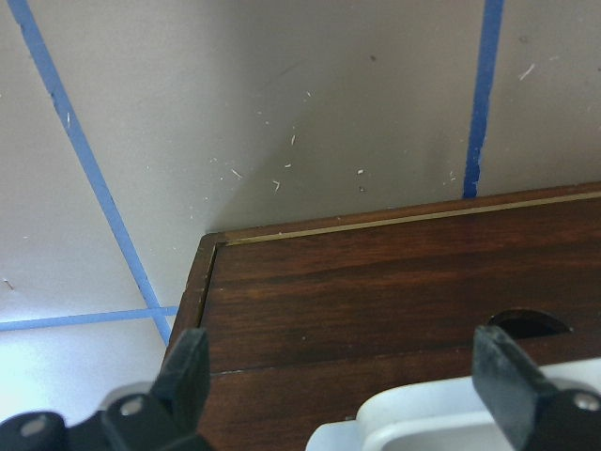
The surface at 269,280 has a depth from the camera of 25.5 cm.
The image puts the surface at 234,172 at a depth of 27.5 cm.
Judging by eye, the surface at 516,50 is 23.5 cm from the camera.
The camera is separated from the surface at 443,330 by 21.0 cm.
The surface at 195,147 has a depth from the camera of 26.5 cm.
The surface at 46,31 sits 22.5 cm from the camera.
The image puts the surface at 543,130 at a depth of 26.2 cm.
